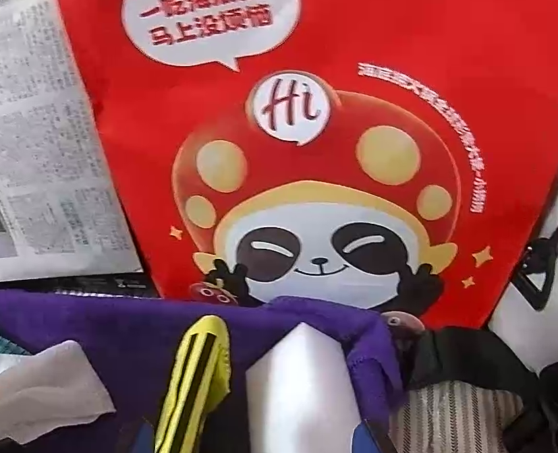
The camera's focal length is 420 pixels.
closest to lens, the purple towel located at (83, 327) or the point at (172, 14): The point at (172, 14)
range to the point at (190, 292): 26.3 cm
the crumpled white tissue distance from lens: 20.1 cm
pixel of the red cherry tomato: No red cherry tomato in view
